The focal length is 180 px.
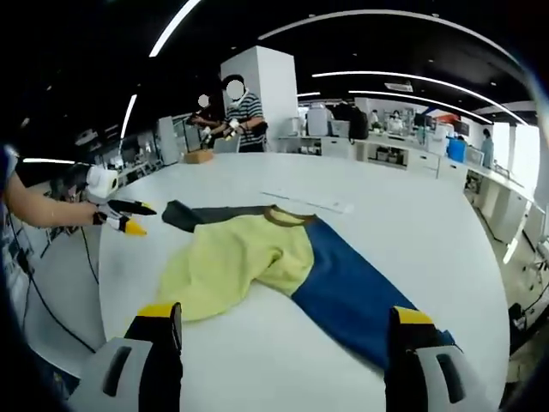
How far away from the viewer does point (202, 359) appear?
6.25 inches

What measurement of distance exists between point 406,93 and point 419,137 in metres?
1.73

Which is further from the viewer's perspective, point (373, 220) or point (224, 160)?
point (224, 160)

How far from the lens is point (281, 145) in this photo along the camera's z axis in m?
2.87

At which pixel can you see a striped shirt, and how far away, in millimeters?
(244, 116), 1436 millimeters

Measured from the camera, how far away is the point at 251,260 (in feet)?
0.85

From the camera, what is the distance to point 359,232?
360 mm

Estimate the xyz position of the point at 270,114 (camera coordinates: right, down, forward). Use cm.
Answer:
(-18.4, -173.7, 255.2)

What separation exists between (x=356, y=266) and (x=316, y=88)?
6.46 m

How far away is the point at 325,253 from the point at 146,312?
0.28 m

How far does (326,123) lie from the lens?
2.12 metres

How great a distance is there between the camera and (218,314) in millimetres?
220

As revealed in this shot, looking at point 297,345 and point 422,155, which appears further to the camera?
point 422,155

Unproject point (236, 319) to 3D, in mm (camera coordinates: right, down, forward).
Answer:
(-61, 130, 213)

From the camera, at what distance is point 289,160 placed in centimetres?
101.3

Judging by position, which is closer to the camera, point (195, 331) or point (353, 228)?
point (195, 331)

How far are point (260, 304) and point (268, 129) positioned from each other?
9.403ft

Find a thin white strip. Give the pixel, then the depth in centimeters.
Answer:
[309,202], 49.9 centimeters

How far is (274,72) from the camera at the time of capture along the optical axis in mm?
2281
